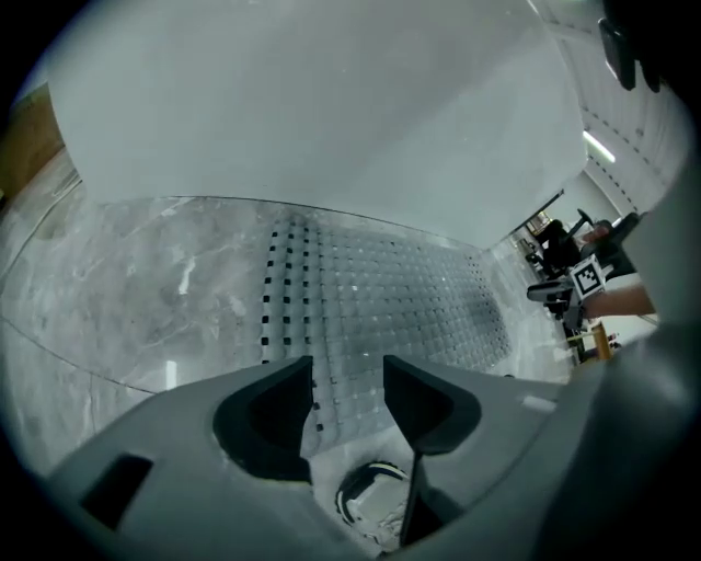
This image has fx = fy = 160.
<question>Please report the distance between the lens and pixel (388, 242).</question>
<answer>37.0 centimetres.</answer>
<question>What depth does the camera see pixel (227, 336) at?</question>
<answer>17.8 centimetres.</answer>
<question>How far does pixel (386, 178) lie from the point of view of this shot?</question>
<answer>31.2 centimetres.</answer>
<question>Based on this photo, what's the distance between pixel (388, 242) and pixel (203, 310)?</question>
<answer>36.7 centimetres.</answer>
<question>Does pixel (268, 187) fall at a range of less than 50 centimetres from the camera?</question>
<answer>Yes.</answer>
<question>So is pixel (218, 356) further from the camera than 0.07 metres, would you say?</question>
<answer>Yes.</answer>
